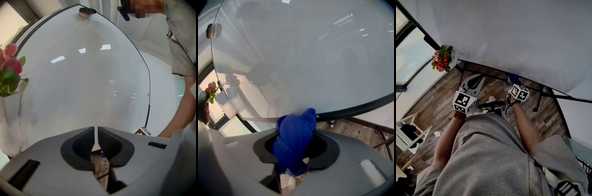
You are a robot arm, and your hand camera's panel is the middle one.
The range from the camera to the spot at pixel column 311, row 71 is 6.9 cm.
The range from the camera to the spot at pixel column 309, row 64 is 6.6 cm.
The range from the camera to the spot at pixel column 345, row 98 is 7.0 cm.
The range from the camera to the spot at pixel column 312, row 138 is 7.4 cm.
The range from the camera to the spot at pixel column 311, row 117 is 8.3 cm.
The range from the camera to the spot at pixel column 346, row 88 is 6.3 cm.
